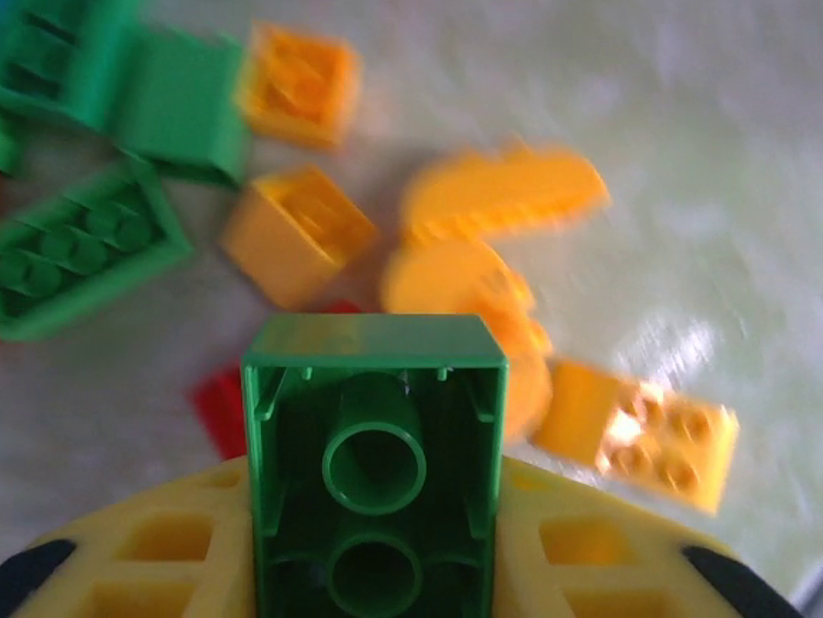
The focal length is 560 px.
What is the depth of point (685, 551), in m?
0.061
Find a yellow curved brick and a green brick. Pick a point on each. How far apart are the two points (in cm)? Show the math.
Yellow curved brick: at (475, 196), depth ≈ 16.9 cm
Green brick: at (177, 119), depth ≈ 17.1 cm
Offset in the image plane ≈ 9.4 cm
Depth offset = 17.1 - 16.9 = 0.2 cm
Distance = sqrt(offset in the image plane^2 + depth offset^2) = sqrt(9.4^2 + 0.2^2) = 9.4 cm
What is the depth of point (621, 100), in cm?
20.7
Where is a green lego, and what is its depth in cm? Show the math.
Position in the image: (374, 411)
Opposite edges: (250, 465), (499, 465)
Size in the image = 499 - 250 = 249 px
Physical size ≈ 3.0 cm
Depth = focal length * physical size / size in the image = 560 * 3.0 / 249 = 6.7 cm
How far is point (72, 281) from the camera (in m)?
0.178
